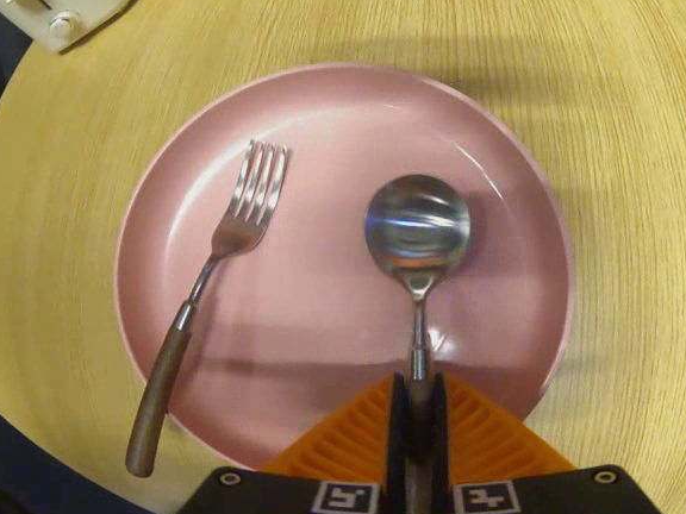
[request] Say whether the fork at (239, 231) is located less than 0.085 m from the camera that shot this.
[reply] No.
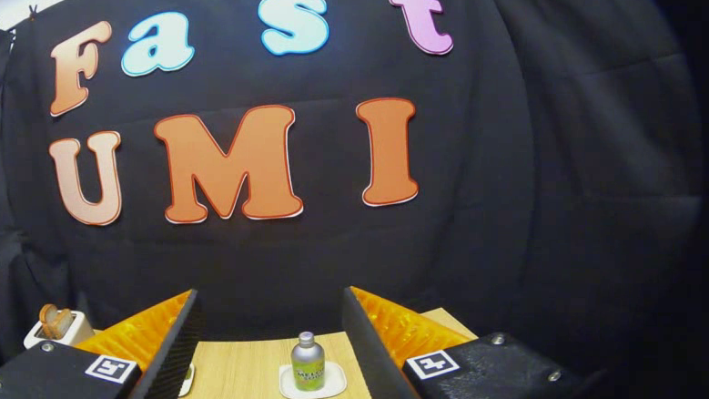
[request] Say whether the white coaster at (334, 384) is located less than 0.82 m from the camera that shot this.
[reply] Yes.
